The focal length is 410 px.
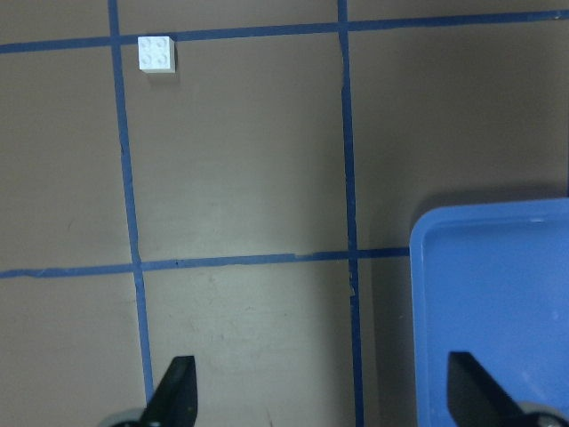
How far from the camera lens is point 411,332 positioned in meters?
0.467

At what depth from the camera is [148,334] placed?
0.474 m

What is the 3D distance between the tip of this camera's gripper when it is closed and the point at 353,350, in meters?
0.332

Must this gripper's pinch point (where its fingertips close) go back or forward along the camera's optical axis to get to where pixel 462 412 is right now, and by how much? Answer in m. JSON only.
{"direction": "back", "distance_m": 0.027}

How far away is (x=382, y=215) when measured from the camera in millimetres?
452

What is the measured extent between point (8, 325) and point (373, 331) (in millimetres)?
421

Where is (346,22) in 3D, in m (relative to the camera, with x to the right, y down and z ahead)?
(0.062, -0.201, 0.430)

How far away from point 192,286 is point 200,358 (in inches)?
3.33

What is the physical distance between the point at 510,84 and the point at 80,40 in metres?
0.458

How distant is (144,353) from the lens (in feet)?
1.563

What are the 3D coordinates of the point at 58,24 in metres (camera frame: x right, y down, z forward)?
(-0.242, -0.202, 0.435)

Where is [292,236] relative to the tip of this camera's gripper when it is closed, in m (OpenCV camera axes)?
(-0.006, -0.034, 0.297)

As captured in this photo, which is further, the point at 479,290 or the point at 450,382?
the point at 479,290

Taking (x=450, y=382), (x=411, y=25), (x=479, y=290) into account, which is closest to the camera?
(x=450, y=382)

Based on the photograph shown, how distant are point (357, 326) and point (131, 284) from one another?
10.30 inches

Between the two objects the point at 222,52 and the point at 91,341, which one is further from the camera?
the point at 91,341

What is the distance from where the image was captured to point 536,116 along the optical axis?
43.7cm

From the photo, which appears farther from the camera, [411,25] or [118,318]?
[118,318]

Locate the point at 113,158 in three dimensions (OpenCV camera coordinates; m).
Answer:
(-0.190, -0.062, 0.451)

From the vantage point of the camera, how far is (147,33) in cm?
43.5

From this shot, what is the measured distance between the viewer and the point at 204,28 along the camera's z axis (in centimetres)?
43.3

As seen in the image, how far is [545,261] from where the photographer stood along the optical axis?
17.81 inches

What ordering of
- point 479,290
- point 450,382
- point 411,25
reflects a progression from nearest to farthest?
point 450,382, point 411,25, point 479,290

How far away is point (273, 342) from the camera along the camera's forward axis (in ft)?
1.550

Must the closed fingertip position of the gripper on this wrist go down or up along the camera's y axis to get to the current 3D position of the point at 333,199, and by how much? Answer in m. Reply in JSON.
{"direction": "up", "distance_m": 0.074}

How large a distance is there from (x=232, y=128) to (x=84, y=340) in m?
0.297

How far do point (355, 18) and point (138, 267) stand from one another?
358mm
